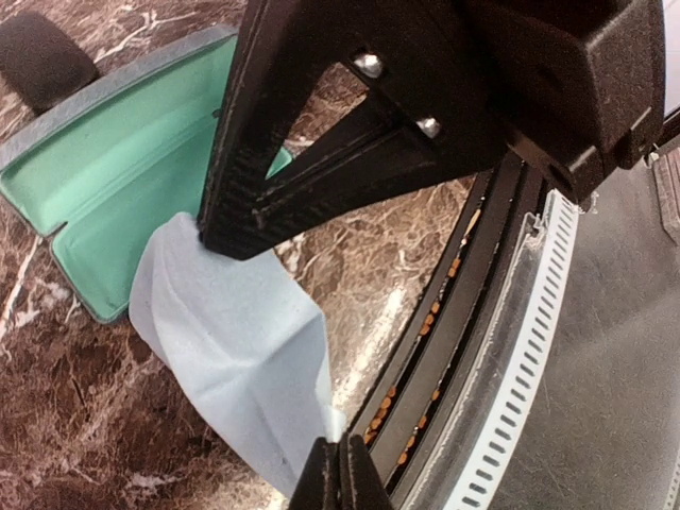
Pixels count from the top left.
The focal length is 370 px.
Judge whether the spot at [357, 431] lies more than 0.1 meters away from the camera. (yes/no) yes
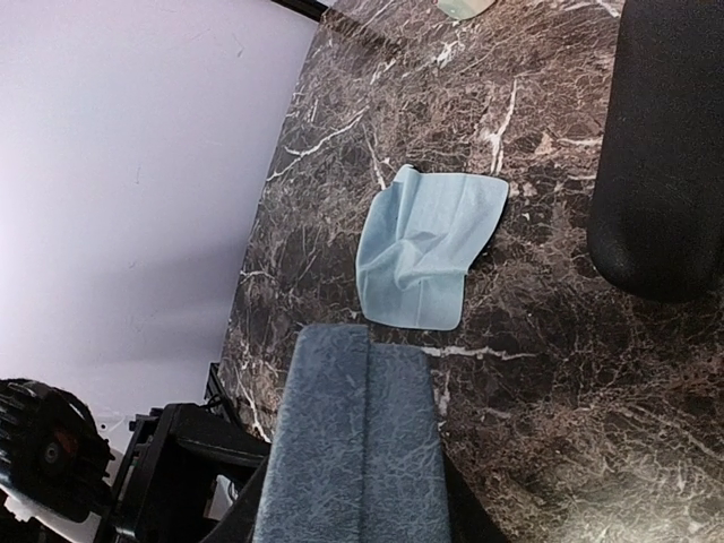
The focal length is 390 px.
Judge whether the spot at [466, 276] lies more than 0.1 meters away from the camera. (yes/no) yes
